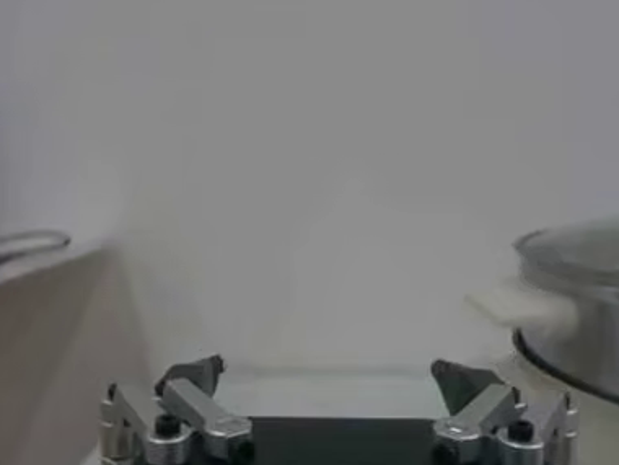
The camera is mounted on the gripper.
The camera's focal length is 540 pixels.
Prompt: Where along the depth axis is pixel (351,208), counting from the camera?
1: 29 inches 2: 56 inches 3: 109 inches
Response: 1

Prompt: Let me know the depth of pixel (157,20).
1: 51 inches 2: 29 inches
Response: 2

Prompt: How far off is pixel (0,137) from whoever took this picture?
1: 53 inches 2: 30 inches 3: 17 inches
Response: 2

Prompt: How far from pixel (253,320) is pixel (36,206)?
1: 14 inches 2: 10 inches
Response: 1

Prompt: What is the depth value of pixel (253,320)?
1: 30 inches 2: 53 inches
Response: 1

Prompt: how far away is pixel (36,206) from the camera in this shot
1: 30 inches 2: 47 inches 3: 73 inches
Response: 1

